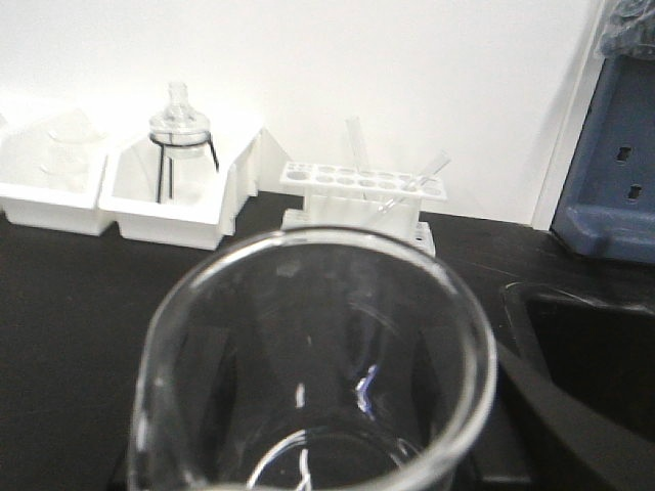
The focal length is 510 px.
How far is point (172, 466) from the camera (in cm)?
9.0
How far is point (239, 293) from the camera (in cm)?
11.9
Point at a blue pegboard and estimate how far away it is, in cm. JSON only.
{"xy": [606, 209], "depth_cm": 76.7}
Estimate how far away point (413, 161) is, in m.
0.81
